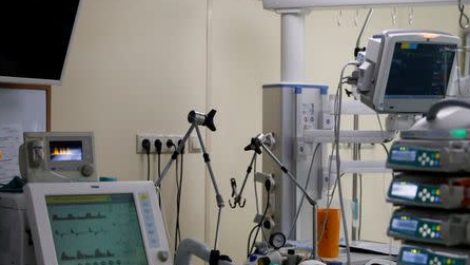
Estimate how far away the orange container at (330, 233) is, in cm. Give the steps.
Endpoints: (328, 207), (328, 259)
Physical size ≈ 22.3 cm
Size in the image = 259 - 207 = 52 px
Focal length ≈ 940 px
Depth = focal length * physical size / size in the image = 940 * 22.3 / 52 = 403.1 cm
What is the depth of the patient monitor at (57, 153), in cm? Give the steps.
Endpoints: (18, 157), (94, 155)
Physical size ≈ 26.6 cm
Size in the image = sqrt((94 - 18)^2 + (157 - 155)^2) = 76 px
Depth = focal length * physical size / size in the image = 940 * 26.6 / 76 = 329.0 cm
